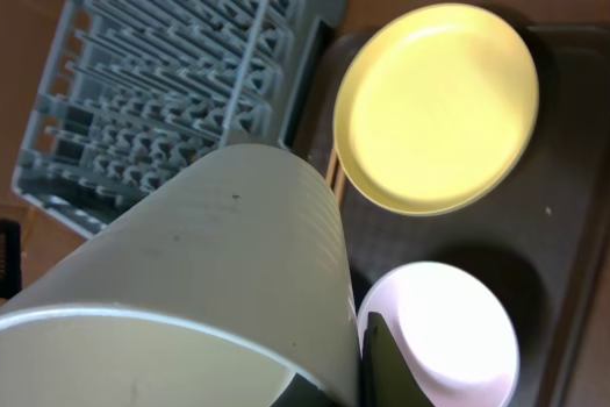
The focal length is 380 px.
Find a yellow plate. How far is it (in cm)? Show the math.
Position in the image: (437, 104)
Opposite edges: (357, 188), (514, 31)
Apparent size = √((514 - 357)² + (188 - 31)²) = 222 px
Actual size ≈ 18.9 cm
Depth = focal length × actual size / apparent size = 380 × 18.9 / 222 = 32.4 cm
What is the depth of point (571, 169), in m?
0.286
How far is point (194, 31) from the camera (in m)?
0.520
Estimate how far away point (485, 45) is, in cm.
32.5
